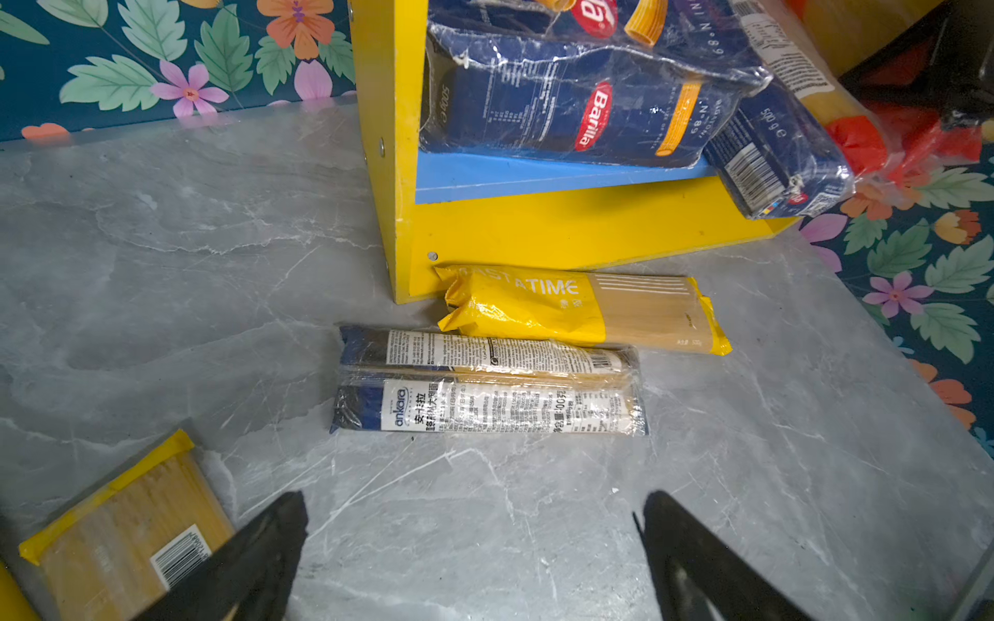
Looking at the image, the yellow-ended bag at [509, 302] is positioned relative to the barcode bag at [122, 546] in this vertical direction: up.
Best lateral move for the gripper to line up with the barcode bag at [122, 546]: left.
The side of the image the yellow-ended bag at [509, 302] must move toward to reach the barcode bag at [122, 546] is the left.
